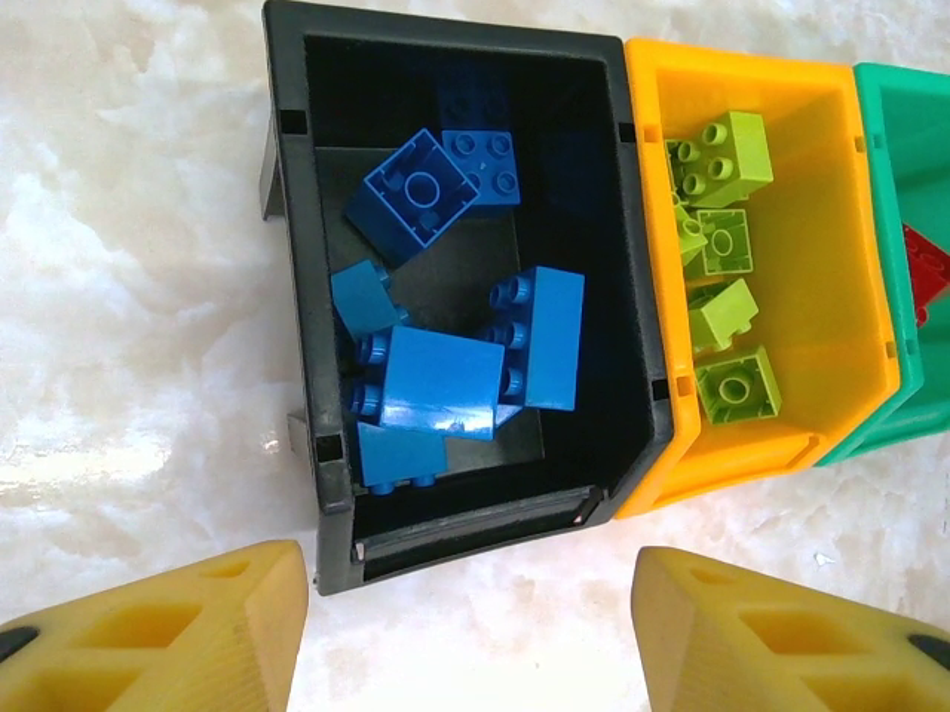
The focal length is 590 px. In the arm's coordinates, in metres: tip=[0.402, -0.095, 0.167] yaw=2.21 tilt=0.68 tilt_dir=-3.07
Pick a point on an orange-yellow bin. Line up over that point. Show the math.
Orange-yellow bin: pixel (831, 223)
Where the gripper would land: (361, 509)
Gap right in the image ≈ 0.207 m
Gap up in the image ≈ 0.112 m
Image right, in the arm's axes = (cos(yaw), sin(yaw)) = (cos(2.21), sin(2.21)) = (-0.597, 0.803)
Image up, in the arm's axes = (-sin(yaw), cos(yaw)) = (-0.803, -0.597)
Move = gap right × image right + gap up × image up = 0.207 × (-0.597, 0.803) + 0.112 × (-0.803, -0.597) = (-0.214, 0.099) m
New position = tip + move = (0.402, -0.095) + (-0.214, 0.099) = (0.188, 0.004) m
Length of the move = √((-0.214)² + 0.099²) = 0.236 m
Already lined up (within 0.02 m)? 0.236 ≥ 0.02, so no
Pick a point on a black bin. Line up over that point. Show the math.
Black bin: pixel (446, 28)
Where the gripper would land: (361, 509)
Gap right in the image ≈ 0.021 m
Gap up in the image ≈ 0.145 m
Image right, in the arm's axes = (cos(yaw), sin(yaw)) = (cos(2.21), sin(2.21)) = (-0.597, 0.803)
Image up, in the arm's axes = (-sin(yaw), cos(yaw)) = (-0.803, -0.597)
Move = gap right × image right + gap up × image up = 0.021 × (-0.597, 0.803) + 0.145 × (-0.803, -0.597) = (-0.129, -0.070) m
New position = tip + move = (0.402, -0.095) + (-0.129, -0.070) = (0.273, -0.165) m
Length of the move = √((-0.129)² + (-0.070)²) = 0.147 m
Already lined up (within 0.02 m)? 0.147 ≥ 0.02, so no
